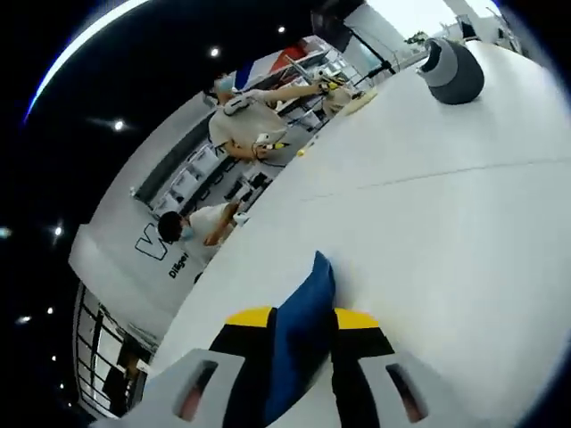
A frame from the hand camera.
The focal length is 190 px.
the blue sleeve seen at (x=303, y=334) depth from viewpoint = 12.4 centimetres.
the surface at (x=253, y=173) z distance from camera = 236.7 centimetres.
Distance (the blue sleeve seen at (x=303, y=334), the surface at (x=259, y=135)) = 120.1 centimetres.
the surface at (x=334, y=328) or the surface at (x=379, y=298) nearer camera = The surface at (x=334, y=328).
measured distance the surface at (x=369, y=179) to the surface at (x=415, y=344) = 19.3 centimetres.
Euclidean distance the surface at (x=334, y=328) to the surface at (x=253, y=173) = 246.4 centimetres.
